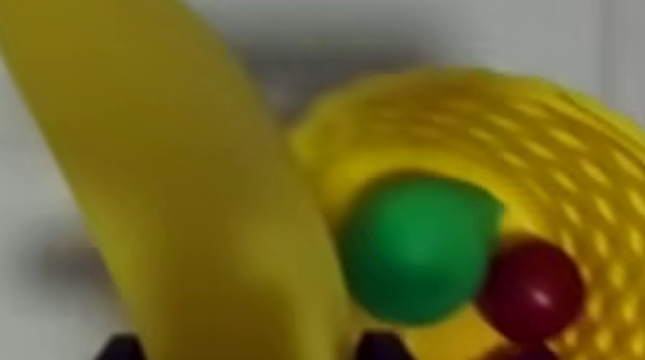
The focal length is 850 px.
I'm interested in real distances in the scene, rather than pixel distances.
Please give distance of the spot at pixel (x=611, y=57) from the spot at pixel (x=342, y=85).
0.140 meters
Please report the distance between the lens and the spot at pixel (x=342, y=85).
0.382 meters
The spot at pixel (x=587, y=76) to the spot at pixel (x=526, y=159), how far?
0.078 meters
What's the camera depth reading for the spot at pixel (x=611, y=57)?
0.406 meters
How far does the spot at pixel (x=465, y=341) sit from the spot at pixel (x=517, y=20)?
0.155 meters
